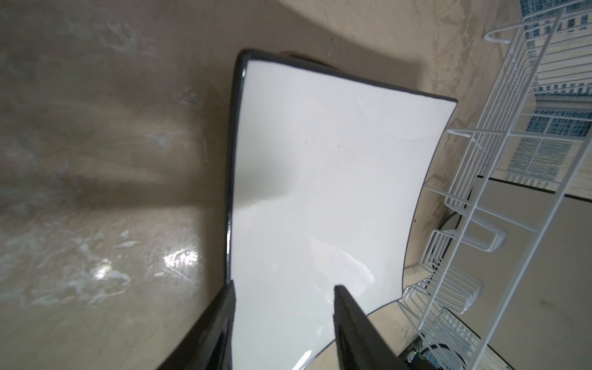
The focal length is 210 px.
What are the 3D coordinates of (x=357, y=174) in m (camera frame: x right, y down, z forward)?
(0.054, -0.003, 0.153)

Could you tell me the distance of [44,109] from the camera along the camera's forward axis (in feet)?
0.24

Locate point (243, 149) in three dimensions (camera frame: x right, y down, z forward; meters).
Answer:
(-0.019, -0.013, 0.097)

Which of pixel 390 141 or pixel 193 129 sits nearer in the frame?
pixel 193 129

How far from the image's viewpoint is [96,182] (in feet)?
0.29

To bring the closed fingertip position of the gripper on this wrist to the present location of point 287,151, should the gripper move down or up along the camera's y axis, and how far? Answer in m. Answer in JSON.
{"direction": "up", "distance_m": 0.065}

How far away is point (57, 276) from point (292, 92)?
0.13m

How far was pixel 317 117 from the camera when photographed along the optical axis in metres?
0.11

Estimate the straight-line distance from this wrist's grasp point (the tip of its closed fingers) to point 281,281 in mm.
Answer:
50

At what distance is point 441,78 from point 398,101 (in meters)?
0.14

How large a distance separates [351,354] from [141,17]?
0.14 metres

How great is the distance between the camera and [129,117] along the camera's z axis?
0.287ft

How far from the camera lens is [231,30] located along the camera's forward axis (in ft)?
0.33

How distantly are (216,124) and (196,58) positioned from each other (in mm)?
29

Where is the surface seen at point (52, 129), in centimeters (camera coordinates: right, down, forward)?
(-8.5, -1.7, 7.6)

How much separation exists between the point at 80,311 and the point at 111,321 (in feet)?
0.05

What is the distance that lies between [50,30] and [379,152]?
17.8cm

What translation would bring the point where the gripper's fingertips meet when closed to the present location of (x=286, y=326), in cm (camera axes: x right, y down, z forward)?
(0.3, 5.5, 6.5)

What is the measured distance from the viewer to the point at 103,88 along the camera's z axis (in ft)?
0.26

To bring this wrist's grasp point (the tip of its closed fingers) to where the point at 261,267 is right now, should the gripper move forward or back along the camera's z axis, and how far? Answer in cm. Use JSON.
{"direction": "forward", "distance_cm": 3.5}

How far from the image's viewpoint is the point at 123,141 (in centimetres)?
8.9

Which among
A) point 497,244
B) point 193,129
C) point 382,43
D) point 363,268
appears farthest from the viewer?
point 497,244

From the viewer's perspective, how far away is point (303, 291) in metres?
0.16

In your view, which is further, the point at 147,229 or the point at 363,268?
the point at 363,268

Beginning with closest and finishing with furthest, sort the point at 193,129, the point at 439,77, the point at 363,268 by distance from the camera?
the point at 193,129 < the point at 363,268 < the point at 439,77

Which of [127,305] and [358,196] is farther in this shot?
[358,196]

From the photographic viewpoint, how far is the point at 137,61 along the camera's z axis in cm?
8.4
